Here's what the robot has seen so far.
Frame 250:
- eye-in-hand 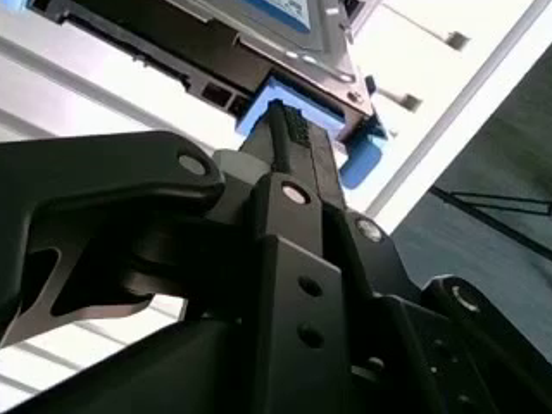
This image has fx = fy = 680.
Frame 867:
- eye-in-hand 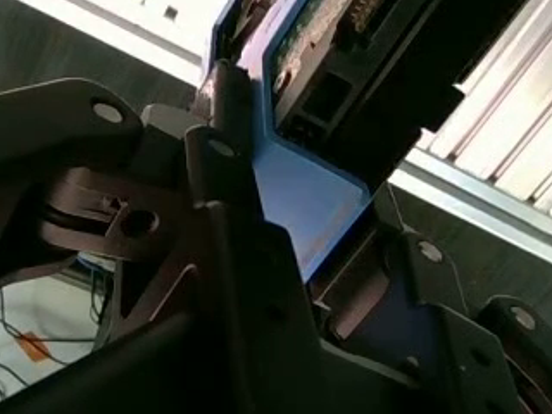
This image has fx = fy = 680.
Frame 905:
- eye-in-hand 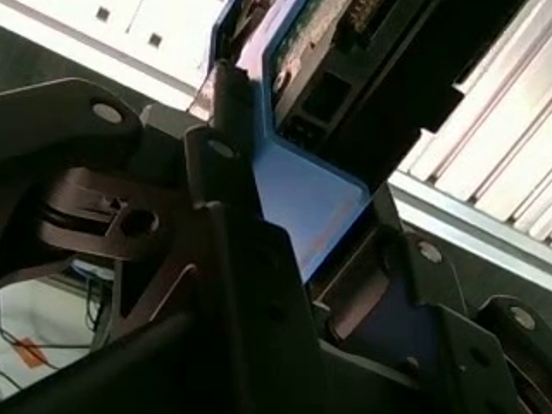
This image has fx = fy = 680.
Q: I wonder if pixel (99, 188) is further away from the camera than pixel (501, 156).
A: No
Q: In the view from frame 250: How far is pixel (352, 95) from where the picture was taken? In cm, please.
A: 20.2 centimetres
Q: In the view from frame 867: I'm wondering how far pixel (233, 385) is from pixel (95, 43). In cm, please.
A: 132.3 centimetres
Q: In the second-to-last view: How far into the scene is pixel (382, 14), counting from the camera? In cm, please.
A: 11.9 centimetres
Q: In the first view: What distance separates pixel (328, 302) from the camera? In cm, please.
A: 9.3 centimetres
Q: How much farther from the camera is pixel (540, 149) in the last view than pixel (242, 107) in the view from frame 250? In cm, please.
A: 33.1 centimetres
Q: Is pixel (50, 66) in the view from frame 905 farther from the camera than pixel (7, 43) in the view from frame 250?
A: Yes
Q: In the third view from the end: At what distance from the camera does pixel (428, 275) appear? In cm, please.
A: 150.8 centimetres
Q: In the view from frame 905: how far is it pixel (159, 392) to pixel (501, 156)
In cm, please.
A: 49.7 centimetres
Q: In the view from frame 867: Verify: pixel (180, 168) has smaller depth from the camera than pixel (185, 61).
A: Yes
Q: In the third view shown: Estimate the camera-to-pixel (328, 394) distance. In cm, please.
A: 7.8 centimetres
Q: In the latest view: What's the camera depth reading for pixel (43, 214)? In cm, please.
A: 10.2 centimetres
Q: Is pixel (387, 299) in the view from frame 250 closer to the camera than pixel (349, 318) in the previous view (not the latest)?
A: Yes
